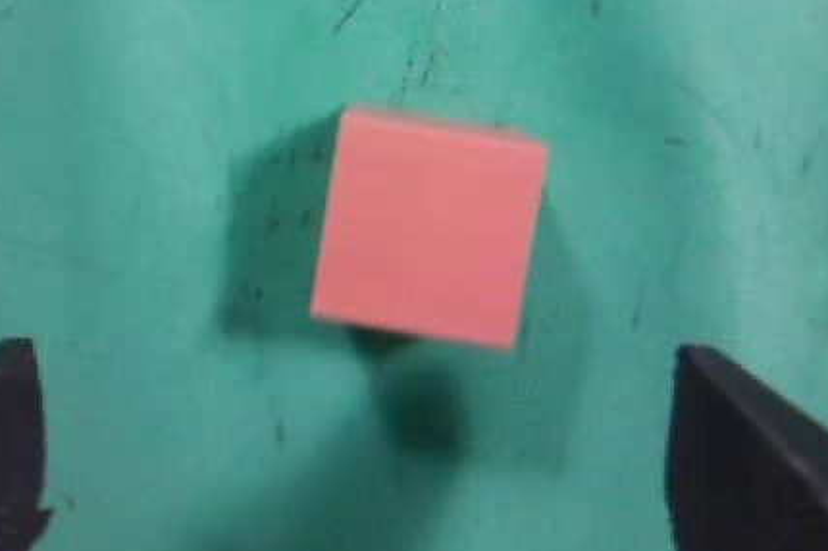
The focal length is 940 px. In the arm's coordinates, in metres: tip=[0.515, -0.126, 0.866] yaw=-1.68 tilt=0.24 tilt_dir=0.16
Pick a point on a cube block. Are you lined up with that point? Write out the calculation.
Cube block: pixel (432, 222)
Where the gripper would land: (357, 290)
Error right in the picture ≈ 0.011 m
Error up in the picture ≈ 0.010 m
Picture right, in the arm's axes = (cos(yaw), sin(yaw)) = (cos(-1.68), sin(-1.68)) = (-0.109, -0.994)
Picture up, in the arm's axes = (-sin(yaw), cos(yaw)) = (0.994, -0.109)
Move = error right × picture right + error up × picture up = 0.011 × (-0.109, -0.994) + 0.010 × (0.994, -0.109) = (0.009, -0.012) m
New position = tip + move = (0.515, -0.126) + (0.009, -0.012) = (0.524, -0.138) m
Length of the move = √(0.009² + (-0.012)²) = 0.015 m
Lined up (within 0.02 m)? 0.015 < 0.02, so yes
